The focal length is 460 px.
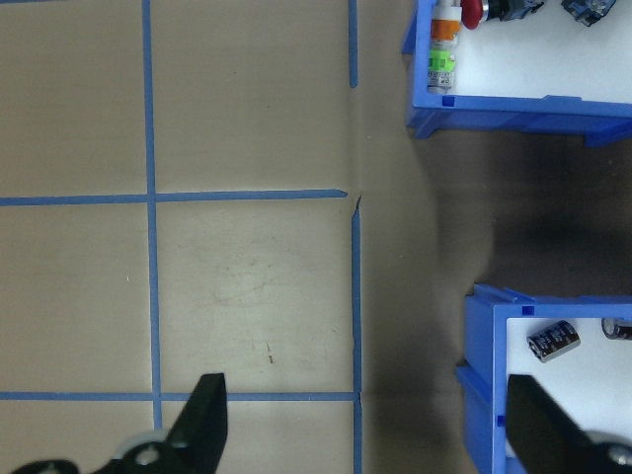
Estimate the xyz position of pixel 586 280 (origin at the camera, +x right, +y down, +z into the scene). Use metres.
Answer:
(0.302, 0.049, 0.518)

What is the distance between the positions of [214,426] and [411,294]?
1.385 ft

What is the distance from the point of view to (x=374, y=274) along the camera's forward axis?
53.0cm

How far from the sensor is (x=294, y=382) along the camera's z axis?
53.9cm

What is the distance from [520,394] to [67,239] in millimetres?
554

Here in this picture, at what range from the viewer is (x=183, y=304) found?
543 mm

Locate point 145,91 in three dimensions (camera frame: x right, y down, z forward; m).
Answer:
(-0.205, -0.172, 0.538)

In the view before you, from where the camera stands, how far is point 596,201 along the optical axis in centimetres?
51.4

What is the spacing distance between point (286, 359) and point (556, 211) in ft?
1.158

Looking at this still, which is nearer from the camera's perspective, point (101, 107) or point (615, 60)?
point (615, 60)

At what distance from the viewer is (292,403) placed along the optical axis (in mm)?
540

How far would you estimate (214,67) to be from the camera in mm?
533

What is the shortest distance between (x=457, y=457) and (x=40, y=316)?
52.4 centimetres

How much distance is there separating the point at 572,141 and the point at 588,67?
8.0cm

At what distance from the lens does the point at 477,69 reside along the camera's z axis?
48.4cm

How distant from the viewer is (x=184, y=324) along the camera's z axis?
54.4 cm

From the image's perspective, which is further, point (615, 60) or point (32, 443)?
point (32, 443)

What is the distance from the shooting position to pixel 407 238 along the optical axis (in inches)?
20.73

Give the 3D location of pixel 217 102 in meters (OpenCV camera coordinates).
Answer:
(-0.120, -0.158, 0.534)

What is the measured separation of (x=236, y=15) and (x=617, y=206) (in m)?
0.486
